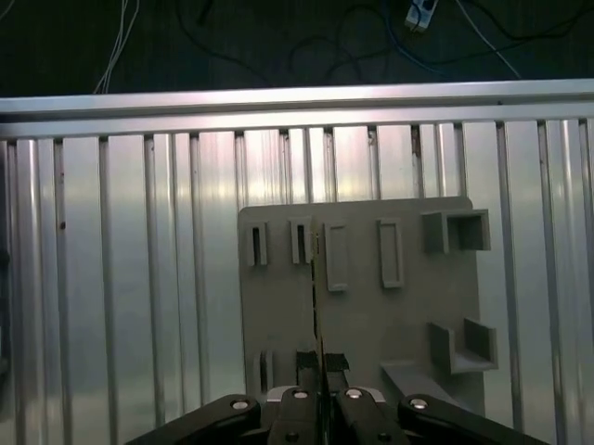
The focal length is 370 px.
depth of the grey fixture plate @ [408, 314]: 13 inches.
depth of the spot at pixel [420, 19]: 46 inches.
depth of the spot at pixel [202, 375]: 13 inches.
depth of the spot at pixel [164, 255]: 13 inches.
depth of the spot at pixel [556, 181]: 13 inches.
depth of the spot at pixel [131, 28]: 46 inches.
